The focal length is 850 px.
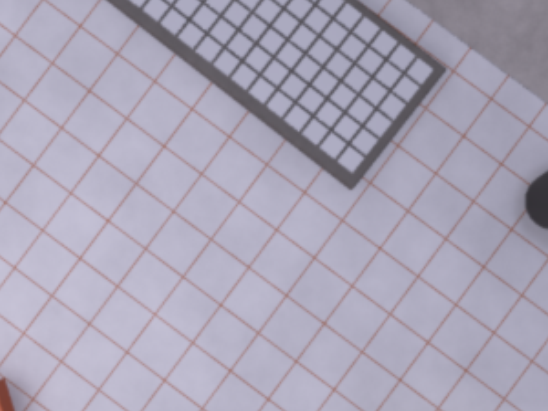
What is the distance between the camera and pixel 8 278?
0.703 meters

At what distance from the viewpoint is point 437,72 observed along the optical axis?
2.482 feet

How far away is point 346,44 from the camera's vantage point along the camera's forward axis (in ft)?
2.446

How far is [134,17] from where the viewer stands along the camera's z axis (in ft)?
2.389

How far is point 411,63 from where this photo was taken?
29.70 inches

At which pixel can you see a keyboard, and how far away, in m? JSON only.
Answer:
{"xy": [260, 22], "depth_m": 0.738}

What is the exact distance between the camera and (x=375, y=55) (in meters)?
0.748

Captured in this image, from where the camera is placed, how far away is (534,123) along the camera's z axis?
2.552 ft
